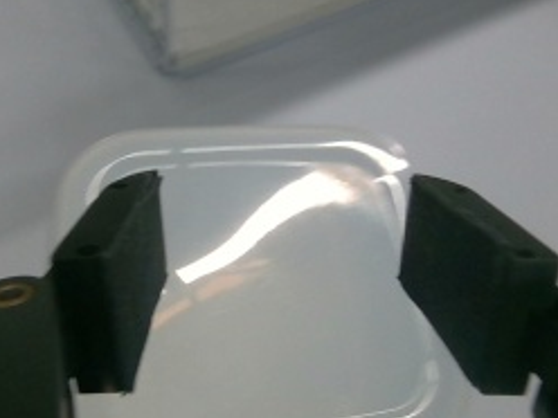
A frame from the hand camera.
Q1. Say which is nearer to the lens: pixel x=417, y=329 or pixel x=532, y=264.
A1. pixel x=532, y=264

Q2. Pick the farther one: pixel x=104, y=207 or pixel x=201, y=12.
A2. pixel x=201, y=12

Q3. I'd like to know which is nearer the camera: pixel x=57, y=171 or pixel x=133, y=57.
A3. pixel x=57, y=171

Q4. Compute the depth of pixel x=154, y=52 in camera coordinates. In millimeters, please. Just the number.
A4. 258

